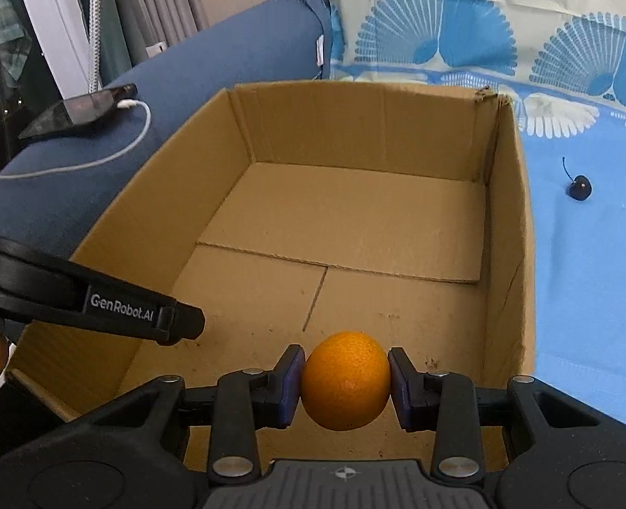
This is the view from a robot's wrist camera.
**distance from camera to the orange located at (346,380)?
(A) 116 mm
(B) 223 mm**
A

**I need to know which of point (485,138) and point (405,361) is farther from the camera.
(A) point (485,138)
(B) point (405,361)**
A

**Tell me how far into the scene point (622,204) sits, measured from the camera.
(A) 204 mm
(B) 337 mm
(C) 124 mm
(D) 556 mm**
B

